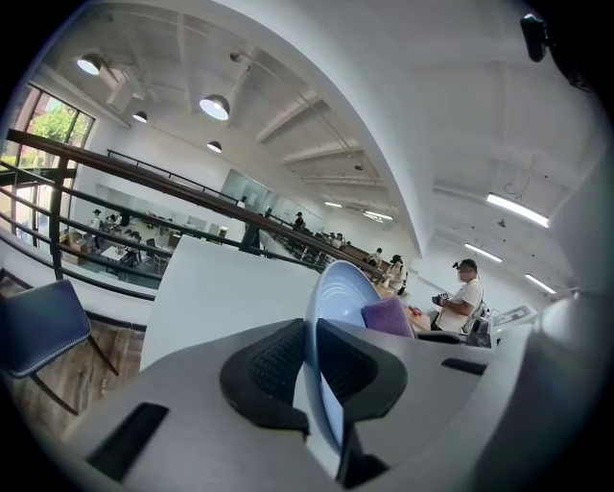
The scene depth at the point at (275,272) is 0.8 m.
The camera is separated from the point at (415,155) by 1.8 m.
From the viewpoint of this photo, the point at (424,289) is 4.2 m away.
